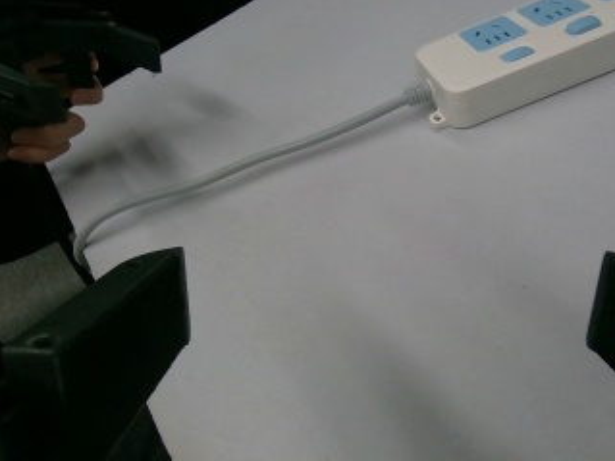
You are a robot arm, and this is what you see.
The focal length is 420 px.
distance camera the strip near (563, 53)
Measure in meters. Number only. 0.230
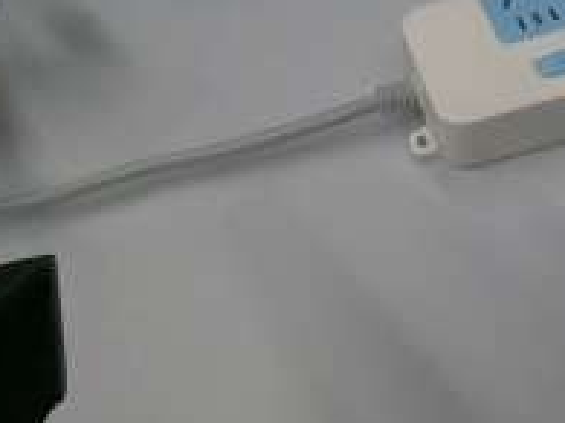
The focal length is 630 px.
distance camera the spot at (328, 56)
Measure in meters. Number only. 0.308
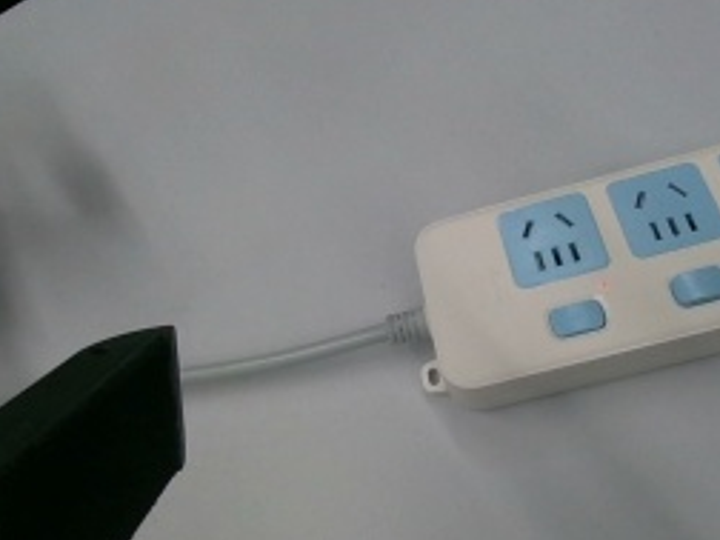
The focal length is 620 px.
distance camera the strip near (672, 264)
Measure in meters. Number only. 0.206
